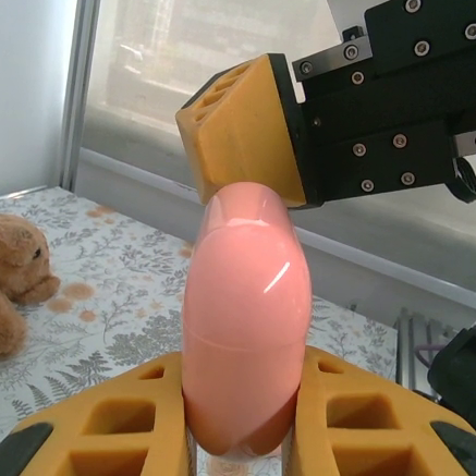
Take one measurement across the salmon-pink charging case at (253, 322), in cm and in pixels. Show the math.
Actual span ≈ 2.0 cm
Edge pixels: (183, 321), (309, 323)
Span in pixels = √((309 − 183)² + (323 − 321)²) = 126 px
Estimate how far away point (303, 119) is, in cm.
17.8
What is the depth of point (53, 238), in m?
0.688
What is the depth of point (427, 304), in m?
0.785
